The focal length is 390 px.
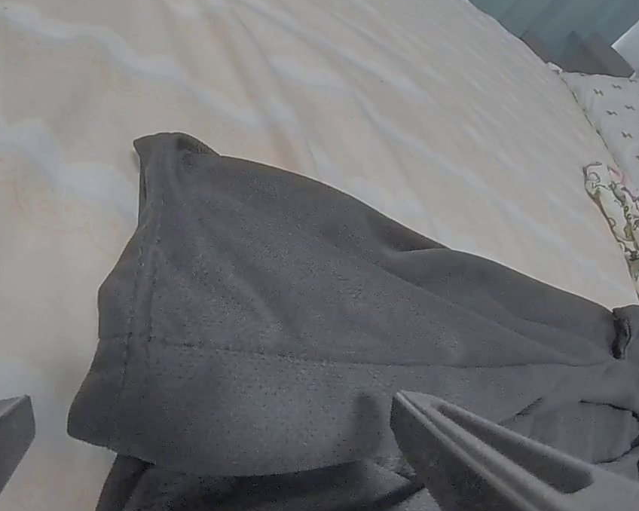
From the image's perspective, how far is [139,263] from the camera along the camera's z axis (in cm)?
10.9

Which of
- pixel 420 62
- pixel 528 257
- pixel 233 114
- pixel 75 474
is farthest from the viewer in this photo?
pixel 420 62

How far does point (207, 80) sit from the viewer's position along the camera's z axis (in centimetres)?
18.0

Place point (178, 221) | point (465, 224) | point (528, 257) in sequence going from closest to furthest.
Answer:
point (178, 221)
point (465, 224)
point (528, 257)

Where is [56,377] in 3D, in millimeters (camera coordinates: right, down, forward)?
(-69, 36, 89)

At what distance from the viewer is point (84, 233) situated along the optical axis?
0.366 ft

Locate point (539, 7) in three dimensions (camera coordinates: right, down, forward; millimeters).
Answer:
(987, -981, 1416)

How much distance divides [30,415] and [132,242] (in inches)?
2.42

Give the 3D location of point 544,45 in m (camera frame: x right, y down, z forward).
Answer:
(1.030, -0.859, 1.518)

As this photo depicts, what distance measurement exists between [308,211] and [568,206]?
43.8 cm

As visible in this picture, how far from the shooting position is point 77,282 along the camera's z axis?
0.341ft

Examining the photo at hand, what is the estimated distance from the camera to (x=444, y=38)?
0.541m

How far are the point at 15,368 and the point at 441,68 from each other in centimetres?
47.6

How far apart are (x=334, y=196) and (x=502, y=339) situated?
0.120 metres

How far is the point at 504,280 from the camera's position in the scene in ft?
0.738

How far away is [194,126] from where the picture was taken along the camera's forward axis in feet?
0.527

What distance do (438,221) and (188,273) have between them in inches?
6.92

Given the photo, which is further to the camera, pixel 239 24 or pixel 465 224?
pixel 465 224

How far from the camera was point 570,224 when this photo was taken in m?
0.425

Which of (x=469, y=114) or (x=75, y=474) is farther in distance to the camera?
(x=469, y=114)

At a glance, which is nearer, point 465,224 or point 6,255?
point 6,255

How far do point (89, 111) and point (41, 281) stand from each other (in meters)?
0.077

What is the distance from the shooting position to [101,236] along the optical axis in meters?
0.115
